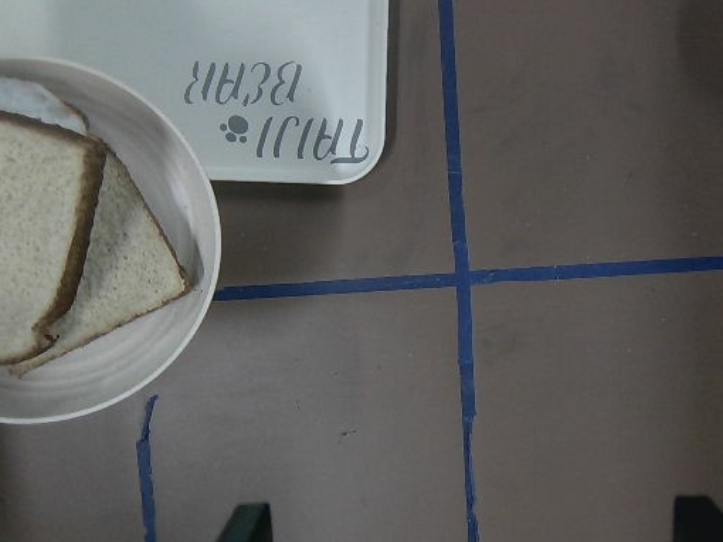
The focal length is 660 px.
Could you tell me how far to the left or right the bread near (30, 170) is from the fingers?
20.5 cm to the left

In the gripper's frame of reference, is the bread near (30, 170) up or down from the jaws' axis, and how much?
9.1 cm up

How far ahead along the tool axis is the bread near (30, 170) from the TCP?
approx. 17.6 cm

